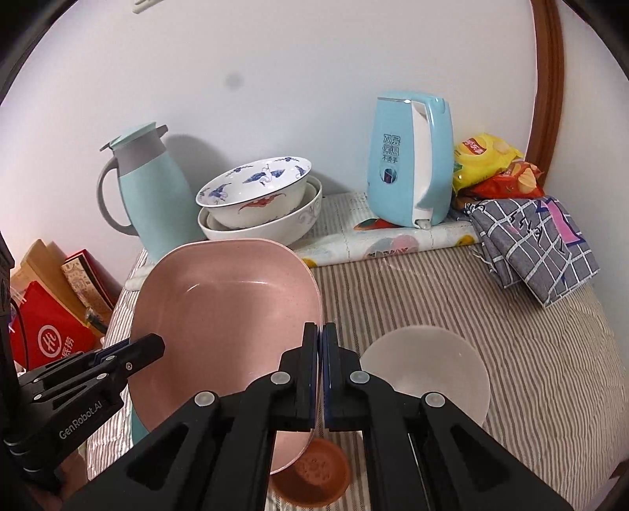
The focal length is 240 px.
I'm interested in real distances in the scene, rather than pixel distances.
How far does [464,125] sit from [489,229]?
26.5 cm

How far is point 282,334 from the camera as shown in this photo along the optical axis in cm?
14.7

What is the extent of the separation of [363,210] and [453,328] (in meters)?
0.25

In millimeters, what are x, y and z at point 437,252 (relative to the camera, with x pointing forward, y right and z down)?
(329, 176, -22)

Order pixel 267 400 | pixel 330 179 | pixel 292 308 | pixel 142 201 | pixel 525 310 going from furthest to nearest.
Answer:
1. pixel 330 179
2. pixel 142 201
3. pixel 525 310
4. pixel 292 308
5. pixel 267 400

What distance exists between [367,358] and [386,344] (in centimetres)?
2.1

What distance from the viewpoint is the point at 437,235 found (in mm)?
313

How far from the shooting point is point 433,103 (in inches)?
7.97

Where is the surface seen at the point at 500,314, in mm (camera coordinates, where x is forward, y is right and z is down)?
(247, 237, 60)

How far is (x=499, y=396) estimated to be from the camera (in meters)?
0.18

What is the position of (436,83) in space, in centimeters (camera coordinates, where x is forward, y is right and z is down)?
(30.8, 21.4, -33.8)

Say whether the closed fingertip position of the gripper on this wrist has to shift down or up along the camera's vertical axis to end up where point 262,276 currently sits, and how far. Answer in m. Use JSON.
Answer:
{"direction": "up", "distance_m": 0.031}

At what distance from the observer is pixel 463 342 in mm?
179

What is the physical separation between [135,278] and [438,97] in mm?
529

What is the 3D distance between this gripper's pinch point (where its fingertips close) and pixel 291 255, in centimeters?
4.9

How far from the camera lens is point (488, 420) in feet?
0.55

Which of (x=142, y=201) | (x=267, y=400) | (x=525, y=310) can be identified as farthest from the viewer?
(x=142, y=201)

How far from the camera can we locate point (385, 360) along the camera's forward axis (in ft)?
0.65

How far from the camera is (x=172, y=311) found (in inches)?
6.31

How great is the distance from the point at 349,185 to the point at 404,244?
0.20 metres

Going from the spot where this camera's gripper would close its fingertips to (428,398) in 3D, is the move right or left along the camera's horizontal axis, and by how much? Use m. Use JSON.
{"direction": "right", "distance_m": 0.034}

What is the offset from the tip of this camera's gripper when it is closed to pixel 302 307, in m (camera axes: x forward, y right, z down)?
(0.018, -0.012, -0.012)

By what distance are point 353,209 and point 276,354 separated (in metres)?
0.33

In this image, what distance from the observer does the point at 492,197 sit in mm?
346

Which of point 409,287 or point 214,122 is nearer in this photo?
point 409,287

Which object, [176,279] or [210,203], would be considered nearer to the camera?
[176,279]

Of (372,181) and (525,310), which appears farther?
(372,181)
